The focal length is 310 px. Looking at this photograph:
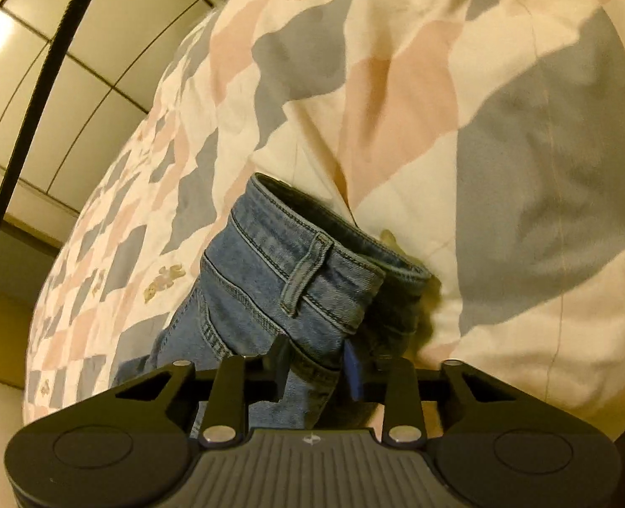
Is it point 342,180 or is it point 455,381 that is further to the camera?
point 342,180

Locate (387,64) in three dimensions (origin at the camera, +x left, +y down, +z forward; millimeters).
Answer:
(-63, -161, 225)

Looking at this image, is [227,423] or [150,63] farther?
[150,63]

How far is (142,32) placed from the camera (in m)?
1.422

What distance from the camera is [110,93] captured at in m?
1.548

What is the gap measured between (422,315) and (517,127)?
0.127 meters

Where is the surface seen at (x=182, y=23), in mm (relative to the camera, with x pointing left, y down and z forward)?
(845, -1548, 1527)

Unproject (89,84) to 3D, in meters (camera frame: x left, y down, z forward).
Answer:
(1.423, -1.128, 1.417)

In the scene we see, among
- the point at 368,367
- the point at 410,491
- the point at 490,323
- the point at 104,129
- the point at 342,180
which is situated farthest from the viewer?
the point at 104,129

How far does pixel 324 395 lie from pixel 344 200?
0.499 ft

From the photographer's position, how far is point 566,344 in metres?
0.120

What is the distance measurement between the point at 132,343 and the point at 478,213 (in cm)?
44.5

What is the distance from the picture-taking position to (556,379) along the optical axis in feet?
0.394

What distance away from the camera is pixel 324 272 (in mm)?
145

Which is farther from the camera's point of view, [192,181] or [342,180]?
[192,181]

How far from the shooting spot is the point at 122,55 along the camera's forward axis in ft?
4.725

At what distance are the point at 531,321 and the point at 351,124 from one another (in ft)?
0.643

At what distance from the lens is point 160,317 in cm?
37.4

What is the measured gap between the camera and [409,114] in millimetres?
199

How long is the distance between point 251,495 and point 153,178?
736 millimetres

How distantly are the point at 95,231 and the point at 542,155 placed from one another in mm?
1058

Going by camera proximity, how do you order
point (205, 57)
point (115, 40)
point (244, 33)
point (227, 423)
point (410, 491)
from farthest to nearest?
point (115, 40), point (205, 57), point (244, 33), point (227, 423), point (410, 491)

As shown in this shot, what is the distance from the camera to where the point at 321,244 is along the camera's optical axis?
148 millimetres
